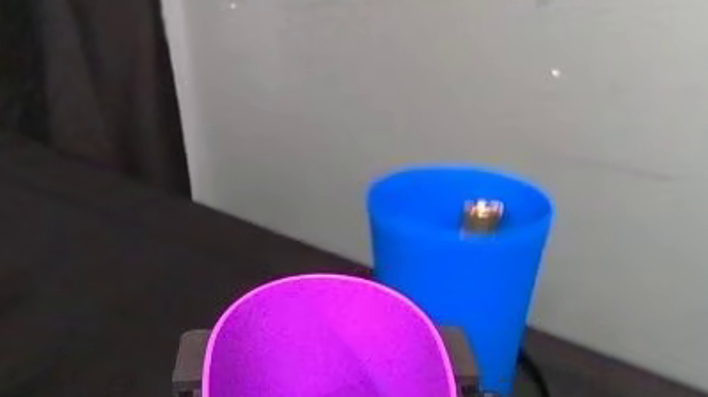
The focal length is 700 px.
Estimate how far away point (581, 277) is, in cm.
72.9
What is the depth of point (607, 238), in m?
0.691
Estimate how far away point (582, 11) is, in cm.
61.3
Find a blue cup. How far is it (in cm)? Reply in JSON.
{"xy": [471, 279], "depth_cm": 21.7}
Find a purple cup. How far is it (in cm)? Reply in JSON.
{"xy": [329, 374], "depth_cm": 16.6}
